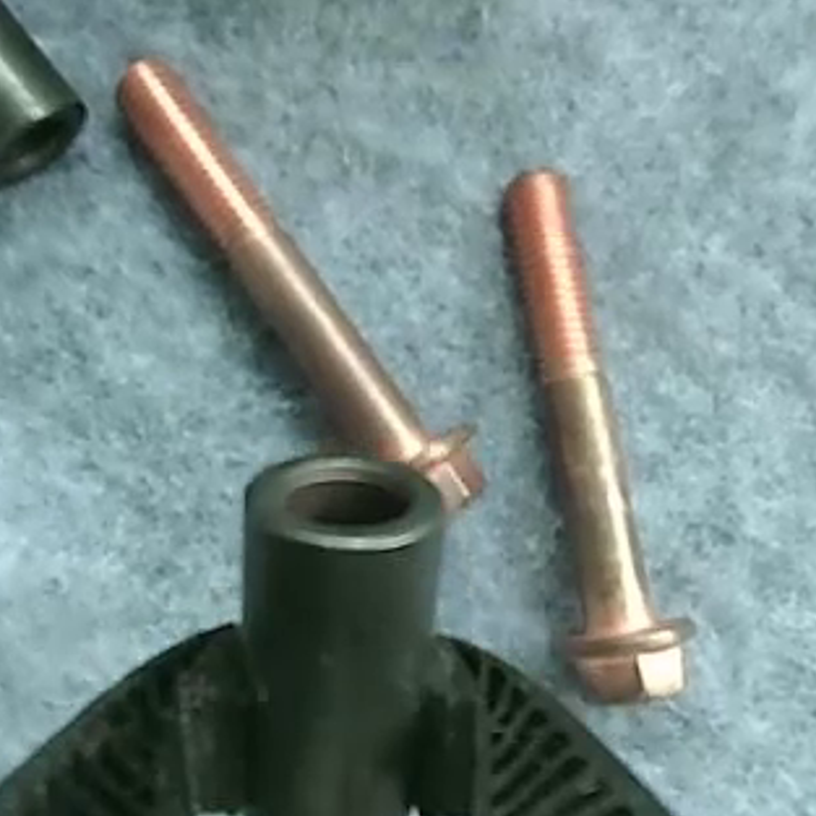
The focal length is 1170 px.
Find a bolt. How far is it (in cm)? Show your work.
Location: (368, 413)
Edge pixels: (120, 85), (464, 504)
Size in the image = √((464 - 120)² + (504 - 85)²) = 542 px
Actual size ≈ 7.5 cm
Depth = focal length × actual size / size in the image = 1170 × 7.5 / 542 = 16.2 cm
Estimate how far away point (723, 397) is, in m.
0.17
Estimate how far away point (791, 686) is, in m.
0.18
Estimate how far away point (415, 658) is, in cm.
10.7
